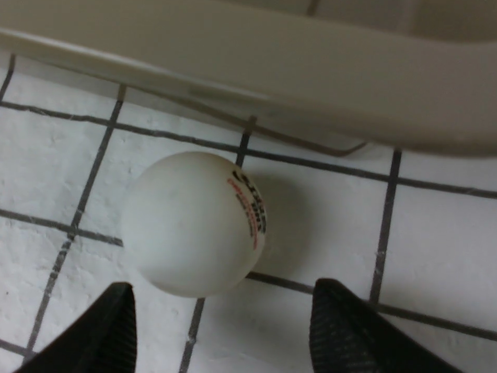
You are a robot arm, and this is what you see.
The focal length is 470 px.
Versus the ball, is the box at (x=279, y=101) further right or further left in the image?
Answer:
Right
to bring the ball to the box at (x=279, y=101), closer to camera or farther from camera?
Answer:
Closer
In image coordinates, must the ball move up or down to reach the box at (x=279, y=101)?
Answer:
Up
